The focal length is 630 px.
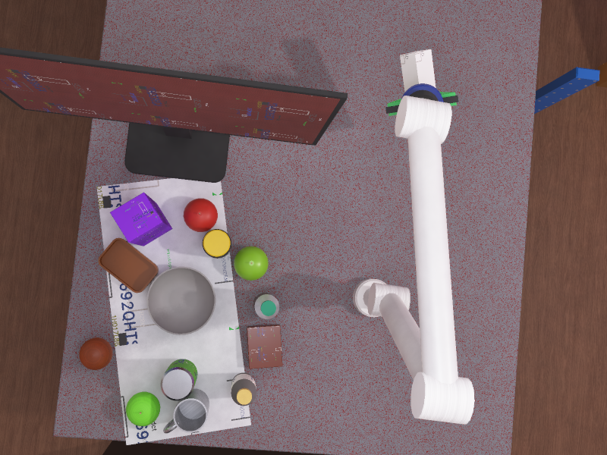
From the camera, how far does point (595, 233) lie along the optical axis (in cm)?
242.8

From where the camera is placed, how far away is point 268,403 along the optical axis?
1.376 m

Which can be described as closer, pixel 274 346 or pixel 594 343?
pixel 274 346

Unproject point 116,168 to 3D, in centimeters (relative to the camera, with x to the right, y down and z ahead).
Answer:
(-41.0, -12.9, 137.3)

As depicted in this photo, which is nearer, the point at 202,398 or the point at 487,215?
the point at 202,398

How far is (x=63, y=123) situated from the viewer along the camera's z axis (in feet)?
7.317

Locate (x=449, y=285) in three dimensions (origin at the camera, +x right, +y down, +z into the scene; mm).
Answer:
(210, 83, 900)

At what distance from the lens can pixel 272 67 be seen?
4.681ft

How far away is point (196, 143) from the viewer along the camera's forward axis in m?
1.384

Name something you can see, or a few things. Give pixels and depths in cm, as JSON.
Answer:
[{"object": "can", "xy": [179, 380], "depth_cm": 123.8}, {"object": "ball", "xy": [95, 353], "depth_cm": 127.9}, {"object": "tray", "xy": [128, 265], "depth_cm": 135.7}, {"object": "bottle", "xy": [265, 305], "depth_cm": 123.0}]

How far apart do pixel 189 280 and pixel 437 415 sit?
2.245 feet

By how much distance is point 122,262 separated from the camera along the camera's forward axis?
1356mm

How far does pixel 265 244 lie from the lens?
139.9cm

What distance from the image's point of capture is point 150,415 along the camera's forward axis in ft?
4.225

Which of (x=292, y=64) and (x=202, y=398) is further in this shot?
(x=292, y=64)

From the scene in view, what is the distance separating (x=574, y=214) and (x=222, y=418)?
168.6 centimetres

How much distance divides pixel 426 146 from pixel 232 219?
0.581 metres

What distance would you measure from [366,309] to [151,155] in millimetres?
580
